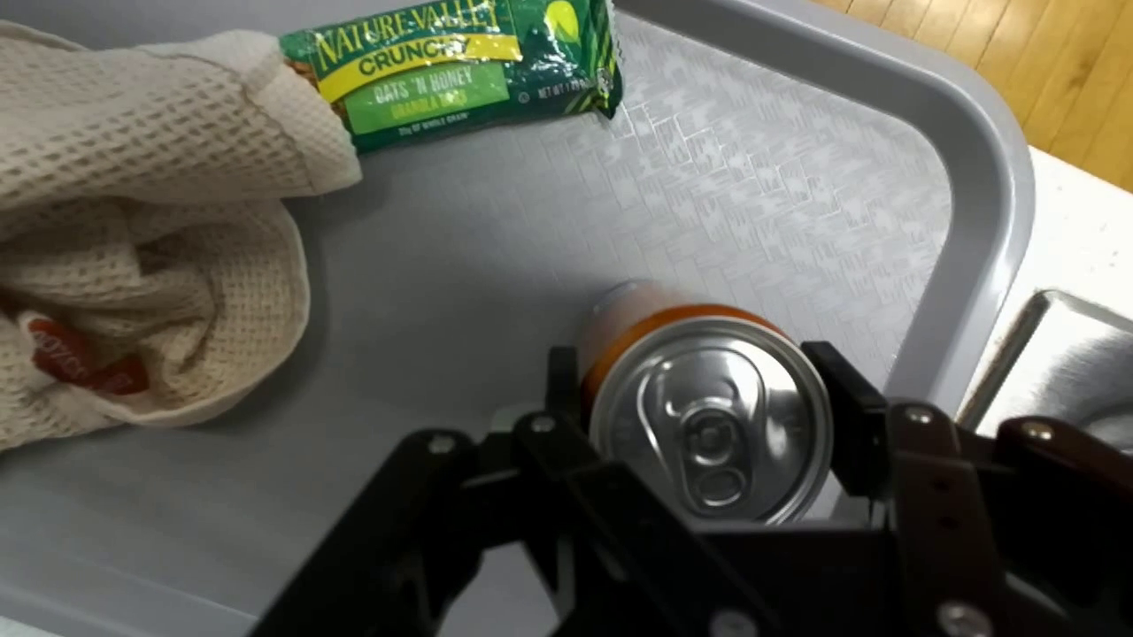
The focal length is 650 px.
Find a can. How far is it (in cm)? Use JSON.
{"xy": [705, 401], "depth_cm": 14.9}
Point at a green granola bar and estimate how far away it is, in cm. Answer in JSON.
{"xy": [430, 69], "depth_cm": 20.9}
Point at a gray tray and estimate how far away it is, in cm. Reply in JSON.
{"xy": [753, 191], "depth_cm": 23.7}
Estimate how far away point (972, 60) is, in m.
1.057
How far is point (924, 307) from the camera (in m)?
0.240
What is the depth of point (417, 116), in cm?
21.3
